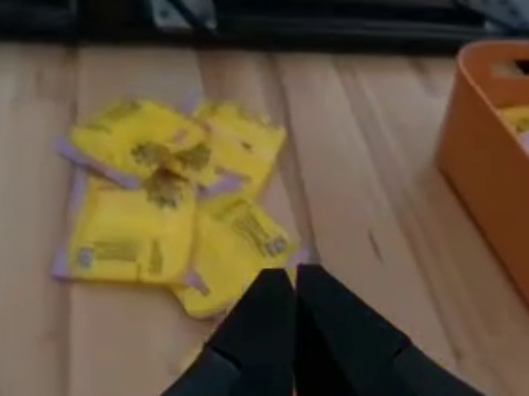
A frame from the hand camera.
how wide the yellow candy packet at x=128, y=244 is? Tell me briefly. Somewhere near 7.2 cm.
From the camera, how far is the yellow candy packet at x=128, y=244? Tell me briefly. 34.7 cm, roughly.
